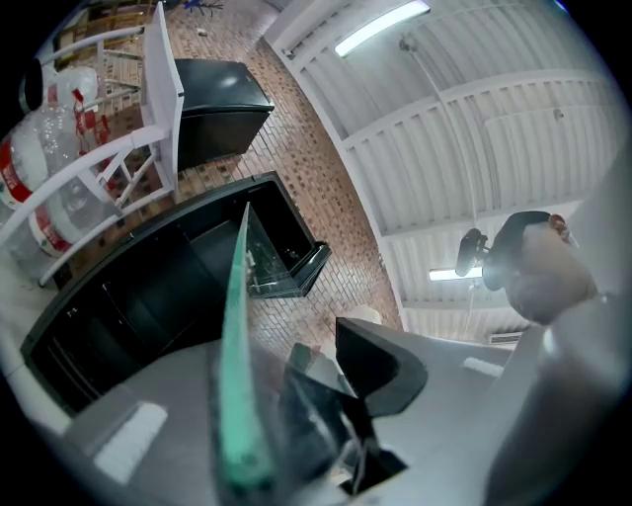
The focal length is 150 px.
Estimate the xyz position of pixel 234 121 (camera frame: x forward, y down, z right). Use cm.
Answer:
(47.0, -54.6, -35.7)

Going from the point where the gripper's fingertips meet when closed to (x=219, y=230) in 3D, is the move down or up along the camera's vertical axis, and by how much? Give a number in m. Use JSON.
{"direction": "up", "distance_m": 0.135}

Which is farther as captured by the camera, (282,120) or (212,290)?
(282,120)

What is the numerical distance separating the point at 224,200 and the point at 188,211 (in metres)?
0.122

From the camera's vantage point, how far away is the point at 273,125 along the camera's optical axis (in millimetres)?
984

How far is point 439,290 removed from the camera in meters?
2.296

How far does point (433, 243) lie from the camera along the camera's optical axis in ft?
6.492

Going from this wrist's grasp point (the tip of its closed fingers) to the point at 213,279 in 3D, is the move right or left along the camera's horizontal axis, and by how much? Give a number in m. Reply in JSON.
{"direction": "left", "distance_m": 0.465}

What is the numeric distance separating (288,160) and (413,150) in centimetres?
157.4

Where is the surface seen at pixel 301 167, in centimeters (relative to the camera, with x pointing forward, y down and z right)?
(116.0, -68.3, -13.6)

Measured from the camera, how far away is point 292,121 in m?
1.146

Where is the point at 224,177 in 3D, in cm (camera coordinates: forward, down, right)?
(71.8, -40.4, -52.9)

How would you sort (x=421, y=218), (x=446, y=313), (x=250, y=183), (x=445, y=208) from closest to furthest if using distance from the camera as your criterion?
(x=250, y=183), (x=445, y=208), (x=421, y=218), (x=446, y=313)

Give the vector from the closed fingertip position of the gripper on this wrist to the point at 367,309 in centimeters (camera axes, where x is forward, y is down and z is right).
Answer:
(93.8, 41.1, 36.9)

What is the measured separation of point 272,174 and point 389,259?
2.542 m

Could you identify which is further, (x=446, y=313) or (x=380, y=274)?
(x=446, y=313)

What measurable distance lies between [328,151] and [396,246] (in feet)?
6.021

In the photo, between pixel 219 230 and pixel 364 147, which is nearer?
pixel 219 230

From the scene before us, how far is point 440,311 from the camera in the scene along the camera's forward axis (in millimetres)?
2411

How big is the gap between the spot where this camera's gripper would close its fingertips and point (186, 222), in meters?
0.469

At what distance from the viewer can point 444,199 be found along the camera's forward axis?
1567 millimetres

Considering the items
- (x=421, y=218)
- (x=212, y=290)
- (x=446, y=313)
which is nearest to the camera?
(x=212, y=290)

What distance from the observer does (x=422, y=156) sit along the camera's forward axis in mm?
1458

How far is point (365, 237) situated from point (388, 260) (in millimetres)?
829

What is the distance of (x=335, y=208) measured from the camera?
1.422 metres

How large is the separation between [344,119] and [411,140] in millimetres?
953

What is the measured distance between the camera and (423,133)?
1.295 m
